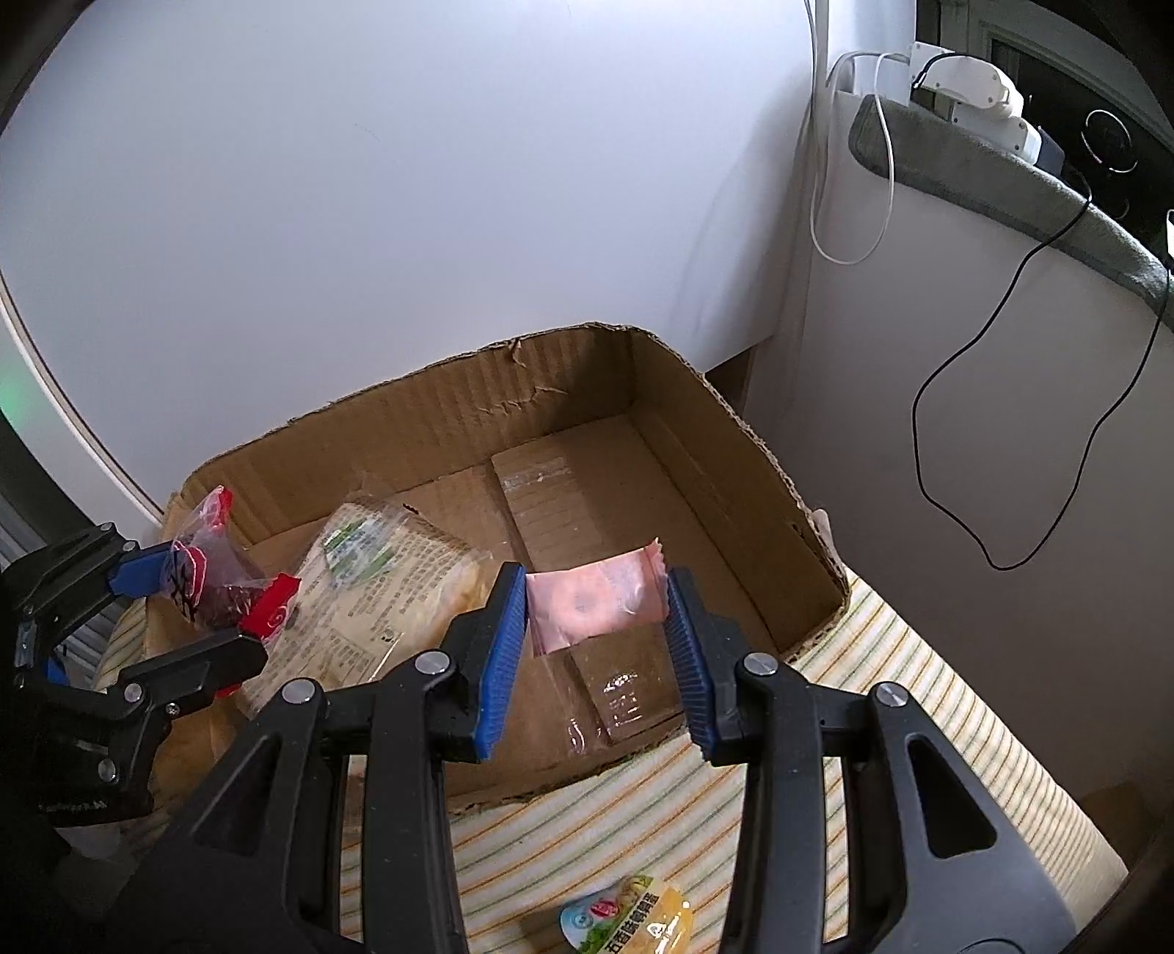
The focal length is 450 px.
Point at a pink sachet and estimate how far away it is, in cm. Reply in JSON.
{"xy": [621, 591], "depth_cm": 11.5}
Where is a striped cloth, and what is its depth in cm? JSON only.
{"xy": [662, 813], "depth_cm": 12.6}
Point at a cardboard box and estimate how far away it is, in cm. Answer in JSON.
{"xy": [564, 448], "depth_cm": 23.3}
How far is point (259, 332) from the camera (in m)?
0.188
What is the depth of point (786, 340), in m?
0.493
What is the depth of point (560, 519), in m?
0.205
